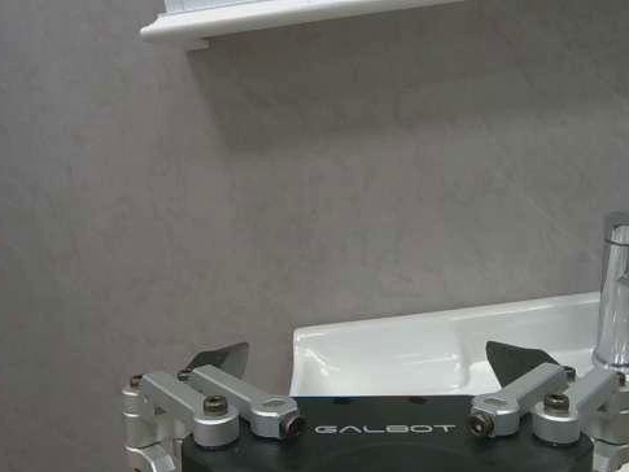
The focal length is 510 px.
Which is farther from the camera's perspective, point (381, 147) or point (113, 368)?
point (113, 368)

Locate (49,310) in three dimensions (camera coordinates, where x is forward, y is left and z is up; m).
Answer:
(0.707, 0.358, -0.101)

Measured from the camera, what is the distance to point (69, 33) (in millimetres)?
605

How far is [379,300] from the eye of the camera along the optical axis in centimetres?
67.1

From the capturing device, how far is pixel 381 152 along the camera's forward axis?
24.29 inches

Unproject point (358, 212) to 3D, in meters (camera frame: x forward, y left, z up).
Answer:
(0.640, -0.056, 0.030)

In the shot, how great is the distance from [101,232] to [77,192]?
58 mm

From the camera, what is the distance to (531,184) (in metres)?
0.616

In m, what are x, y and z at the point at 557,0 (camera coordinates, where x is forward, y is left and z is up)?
(0.557, -0.274, 0.266)

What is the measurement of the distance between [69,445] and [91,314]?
0.221 m

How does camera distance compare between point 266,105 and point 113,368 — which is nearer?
point 266,105

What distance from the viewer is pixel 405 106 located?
0.600 metres

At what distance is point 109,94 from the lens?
62.2cm

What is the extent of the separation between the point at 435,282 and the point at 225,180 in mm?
298

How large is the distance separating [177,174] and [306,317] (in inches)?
9.78

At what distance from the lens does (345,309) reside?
67.8cm

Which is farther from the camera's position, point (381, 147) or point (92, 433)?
point (92, 433)

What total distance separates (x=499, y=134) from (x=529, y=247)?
15.1 cm

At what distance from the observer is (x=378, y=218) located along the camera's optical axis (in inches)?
25.20

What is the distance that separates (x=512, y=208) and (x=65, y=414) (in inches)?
27.05

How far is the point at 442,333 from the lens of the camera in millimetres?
648
